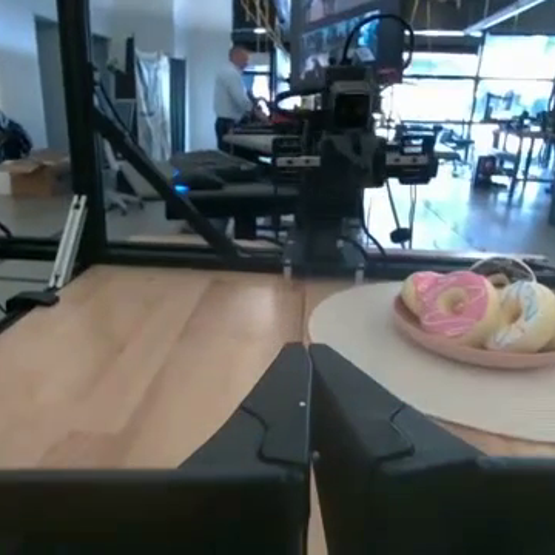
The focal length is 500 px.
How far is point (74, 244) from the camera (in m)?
0.721
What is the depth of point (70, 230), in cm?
72.5
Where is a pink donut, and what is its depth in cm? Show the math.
Position in the image: (458, 298)
Edge pixels: (423, 308), (497, 308)
Span in the image = 497 - 423 = 74 px
True span ≈ 7.4 cm
Distance from the camera = focal length · true span / span in the image = 500 · 7.4 / 74 = 50.0 cm
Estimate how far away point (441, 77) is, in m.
4.742
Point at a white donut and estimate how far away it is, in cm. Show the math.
Position in the image: (523, 333)
Edge pixels: (516, 352), (537, 283)
Span in the image = √((537 - 516)² + (352 - 283)²) = 72 px
True span ≈ 7.2 cm
Distance from the camera = focal length · true span / span in the image = 500 · 7.2 / 72 = 50.0 cm
